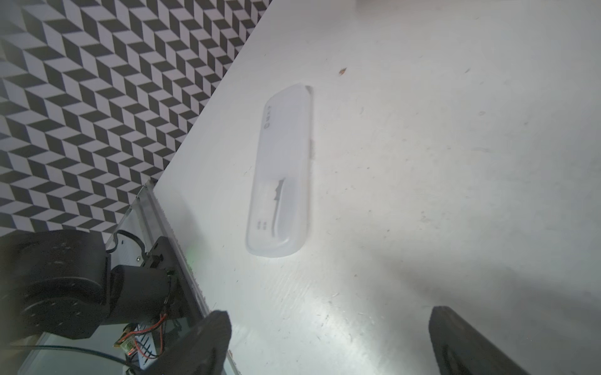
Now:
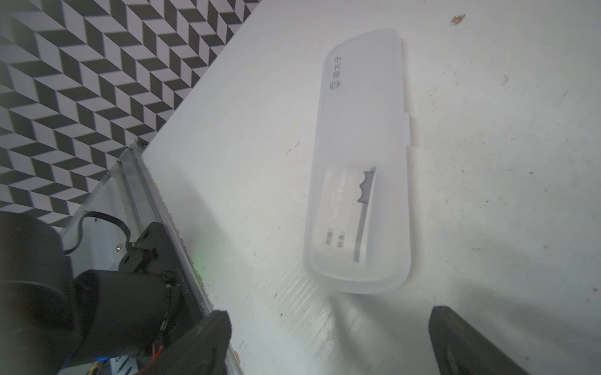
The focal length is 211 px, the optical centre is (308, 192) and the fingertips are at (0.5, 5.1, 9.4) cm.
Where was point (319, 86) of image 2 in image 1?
[260, 126]
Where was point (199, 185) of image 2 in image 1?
[190, 205]
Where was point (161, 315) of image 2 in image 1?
[164, 293]
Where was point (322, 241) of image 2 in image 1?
[255, 227]
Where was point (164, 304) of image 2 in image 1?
[166, 286]
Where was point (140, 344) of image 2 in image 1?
[151, 313]
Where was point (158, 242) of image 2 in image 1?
[164, 250]
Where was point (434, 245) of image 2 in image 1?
[317, 220]
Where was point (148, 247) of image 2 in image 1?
[157, 254]
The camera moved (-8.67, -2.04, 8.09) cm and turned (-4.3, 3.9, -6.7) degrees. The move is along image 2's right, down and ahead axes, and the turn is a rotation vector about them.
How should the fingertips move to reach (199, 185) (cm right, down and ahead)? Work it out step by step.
In image 1: (190, 205)
Lens distortion: small
Corrected for the turn = (190, 205) rotated by (4.3, -3.9, 6.7) degrees = (170, 174)
Disparity in x = 170 - 199 = -29 px
Pixels from centre = 170 - 308 = -138 px
Depth = (focal length * move right - pixels from centre * move ahead) / disparity = (211 * (-8.67) - (-138) * 8.09) / (-29) = (-1829.37 - (-1116.42)) / (-29) = -712.95 / (-29) = 24.6 cm
Right of the camera = (x - centre x) * depth / focal length = (199 - 308) * 24.6 / 211 = -12.7 cm
Down from the camera = (y - centre y) * depth / focal length = (185 - 192) * 24.6 / 211 = -0.8 cm
From the fingertips = (right, down, depth) - fingertips = (-12.7, -0.8, 24.6) - (0.5, 5.1, 9.4) = (-13.2, -5.9, 15.2) cm
Is that point where the fingertips would close? no
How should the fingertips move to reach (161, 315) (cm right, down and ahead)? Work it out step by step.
In image 1: (164, 293)
Lens distortion: small
Corrected for the turn = (164, 293) rotated by (4.3, -3.9, 6.7) degrees = (136, 260)
Disparity in y = 260 - 315 = -55 px
Pixels from centre = 260 - 192 = 68 px
Depth = (focal length * move down - pixels from centre * move ahead) / disparity = (211 * (-2.04) - 68 * 8.09) / (-55) = (-430.44 - 550.12) / (-55) = -980.56 / (-55) = 17.8 cm
Right of the camera ~ -12.5 cm
Down from the camera ~ 9.7 cm
From the fingertips = (right, down, depth) - fingertips = (-12.5, 9.7, 17.8) - (0.5, 5.1, 9.4) = (-13.0, 4.6, 8.4) cm
Is that point where the fingertips would close? no
